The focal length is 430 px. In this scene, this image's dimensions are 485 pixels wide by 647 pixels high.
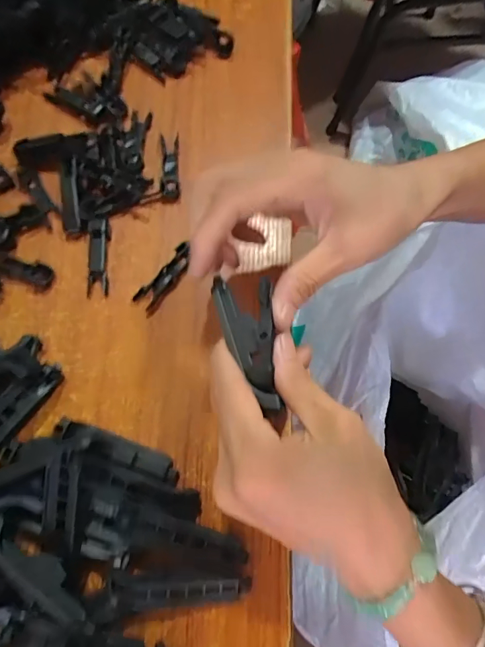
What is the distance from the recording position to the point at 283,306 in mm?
209

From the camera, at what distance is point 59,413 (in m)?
0.274

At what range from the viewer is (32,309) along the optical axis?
0.975 feet

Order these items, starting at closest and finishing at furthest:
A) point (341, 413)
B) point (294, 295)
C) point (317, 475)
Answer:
point (317, 475), point (341, 413), point (294, 295)

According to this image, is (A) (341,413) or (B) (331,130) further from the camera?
(B) (331,130)

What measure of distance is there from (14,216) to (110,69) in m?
0.149

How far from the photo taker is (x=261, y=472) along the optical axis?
6.42 inches

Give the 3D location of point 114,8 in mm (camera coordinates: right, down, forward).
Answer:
(-107, -263, 369)

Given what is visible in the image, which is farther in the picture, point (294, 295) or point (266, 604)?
point (266, 604)

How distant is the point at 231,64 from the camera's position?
1.172ft

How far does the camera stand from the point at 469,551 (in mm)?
351

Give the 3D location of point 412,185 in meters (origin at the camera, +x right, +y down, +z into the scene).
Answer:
(0.089, -0.072, 0.226)

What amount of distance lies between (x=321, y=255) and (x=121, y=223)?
0.170 metres

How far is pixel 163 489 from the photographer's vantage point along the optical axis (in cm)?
23.7

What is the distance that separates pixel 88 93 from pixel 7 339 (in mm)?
204

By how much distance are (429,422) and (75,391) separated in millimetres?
436

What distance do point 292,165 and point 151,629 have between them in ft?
0.824

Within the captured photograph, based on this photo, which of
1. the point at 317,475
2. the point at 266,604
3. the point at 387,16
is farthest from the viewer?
the point at 387,16

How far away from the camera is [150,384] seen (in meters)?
0.276

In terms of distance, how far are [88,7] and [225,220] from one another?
11.60 inches

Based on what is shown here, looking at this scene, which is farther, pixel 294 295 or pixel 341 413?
pixel 294 295

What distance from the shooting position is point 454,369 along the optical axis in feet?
1.448

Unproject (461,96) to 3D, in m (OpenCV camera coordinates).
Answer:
(0.435, -0.450, 0.858)
